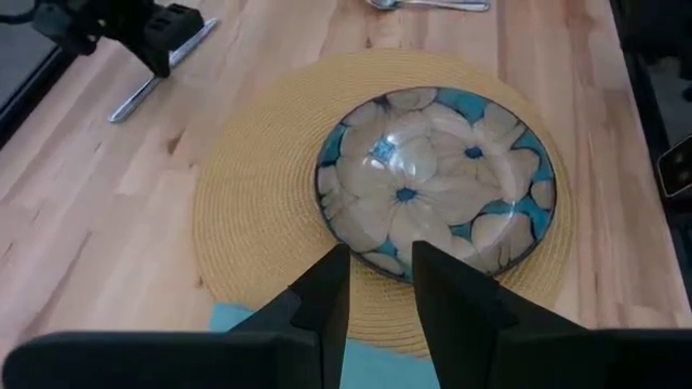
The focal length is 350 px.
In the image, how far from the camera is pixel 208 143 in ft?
1.32

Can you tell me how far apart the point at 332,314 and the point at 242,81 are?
1.437 ft

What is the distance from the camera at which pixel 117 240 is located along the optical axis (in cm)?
35.1

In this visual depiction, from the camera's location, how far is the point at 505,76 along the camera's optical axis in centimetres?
41.1

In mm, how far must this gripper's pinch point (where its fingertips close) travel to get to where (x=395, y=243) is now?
198

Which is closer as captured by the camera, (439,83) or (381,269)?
(381,269)

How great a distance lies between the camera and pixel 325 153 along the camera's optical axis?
13.50 inches

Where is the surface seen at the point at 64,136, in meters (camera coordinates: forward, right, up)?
(0.432, -0.355, 0.077)

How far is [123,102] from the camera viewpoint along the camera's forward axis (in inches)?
17.78

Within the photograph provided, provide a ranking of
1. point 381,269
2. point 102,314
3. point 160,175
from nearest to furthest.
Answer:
point 381,269 < point 102,314 < point 160,175

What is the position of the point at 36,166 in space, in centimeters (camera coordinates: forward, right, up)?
(41.2, -37.2, 3.8)

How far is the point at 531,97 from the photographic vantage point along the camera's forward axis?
0.39 m

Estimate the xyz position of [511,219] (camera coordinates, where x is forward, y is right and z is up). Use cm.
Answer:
(30.2, 14.1, -1.8)

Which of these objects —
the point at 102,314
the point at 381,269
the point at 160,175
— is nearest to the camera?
the point at 381,269

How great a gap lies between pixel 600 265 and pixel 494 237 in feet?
0.30

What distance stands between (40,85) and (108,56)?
0.309 feet

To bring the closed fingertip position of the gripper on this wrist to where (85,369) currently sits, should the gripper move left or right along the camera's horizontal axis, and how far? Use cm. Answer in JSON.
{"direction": "left", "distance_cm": 3.7}

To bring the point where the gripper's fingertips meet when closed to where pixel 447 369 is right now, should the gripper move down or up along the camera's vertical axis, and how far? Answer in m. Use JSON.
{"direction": "down", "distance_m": 0.019}

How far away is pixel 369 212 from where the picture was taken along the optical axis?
0.32 meters

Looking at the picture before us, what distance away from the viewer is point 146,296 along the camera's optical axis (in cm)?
31.9

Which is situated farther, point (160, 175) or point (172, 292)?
point (160, 175)

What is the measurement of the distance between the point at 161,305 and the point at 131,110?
26.6 cm

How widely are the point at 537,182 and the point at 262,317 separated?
312mm

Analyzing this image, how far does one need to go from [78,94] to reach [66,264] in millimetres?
255

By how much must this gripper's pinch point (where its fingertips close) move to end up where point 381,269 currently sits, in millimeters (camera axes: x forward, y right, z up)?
(171, 16, -38)

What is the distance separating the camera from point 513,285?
0.949 feet

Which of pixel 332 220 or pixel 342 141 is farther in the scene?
pixel 342 141
